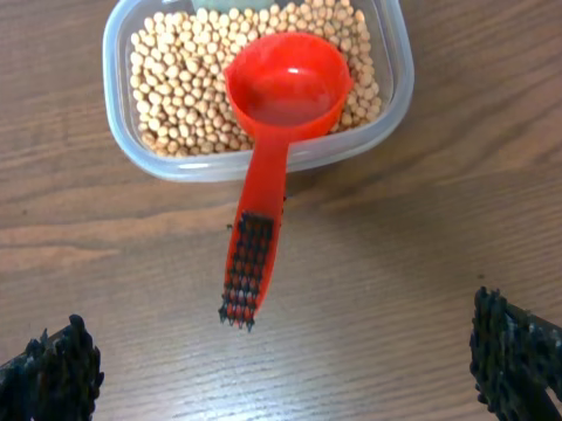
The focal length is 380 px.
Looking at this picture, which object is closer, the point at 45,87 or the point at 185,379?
the point at 185,379

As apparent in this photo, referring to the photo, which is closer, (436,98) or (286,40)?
(286,40)

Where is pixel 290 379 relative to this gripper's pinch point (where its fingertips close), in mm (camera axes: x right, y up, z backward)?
(9, -72, -145)

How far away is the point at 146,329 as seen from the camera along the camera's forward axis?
24.7 centimetres

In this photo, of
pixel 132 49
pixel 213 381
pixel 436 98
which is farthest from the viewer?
pixel 436 98

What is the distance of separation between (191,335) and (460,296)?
0.175 metres

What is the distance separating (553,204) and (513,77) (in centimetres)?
9.2

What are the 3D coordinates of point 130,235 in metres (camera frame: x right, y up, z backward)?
(-0.103, -0.017, -0.258)

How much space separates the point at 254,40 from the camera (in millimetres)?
222

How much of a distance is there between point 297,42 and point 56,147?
18.8 centimetres

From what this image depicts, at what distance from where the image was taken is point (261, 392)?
0.239 m

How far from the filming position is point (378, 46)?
21.1 centimetres

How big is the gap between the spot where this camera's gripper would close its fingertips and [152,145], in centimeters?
14.5

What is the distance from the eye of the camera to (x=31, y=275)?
10.06 inches

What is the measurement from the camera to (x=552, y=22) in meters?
0.275

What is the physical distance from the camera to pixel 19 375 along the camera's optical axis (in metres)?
0.072

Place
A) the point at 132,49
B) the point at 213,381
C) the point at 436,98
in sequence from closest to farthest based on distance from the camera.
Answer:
the point at 132,49
the point at 213,381
the point at 436,98

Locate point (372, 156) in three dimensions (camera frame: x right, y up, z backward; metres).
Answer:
(0.063, 0.037, -0.262)

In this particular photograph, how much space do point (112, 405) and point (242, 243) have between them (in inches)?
6.31

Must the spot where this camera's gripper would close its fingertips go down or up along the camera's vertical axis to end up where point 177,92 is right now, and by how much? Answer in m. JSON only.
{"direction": "up", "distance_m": 0.101}

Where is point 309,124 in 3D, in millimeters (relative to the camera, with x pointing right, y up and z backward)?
(14, 42, -185)

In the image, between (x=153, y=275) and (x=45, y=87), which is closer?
(x=153, y=275)

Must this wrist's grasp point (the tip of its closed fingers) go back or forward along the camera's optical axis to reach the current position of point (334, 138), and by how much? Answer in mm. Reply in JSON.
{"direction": "forward", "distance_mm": 93}

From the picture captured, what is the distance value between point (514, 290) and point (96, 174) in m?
0.291

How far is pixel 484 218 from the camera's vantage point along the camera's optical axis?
253 mm

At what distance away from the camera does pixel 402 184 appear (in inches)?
10.16

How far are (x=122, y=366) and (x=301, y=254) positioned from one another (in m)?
0.138
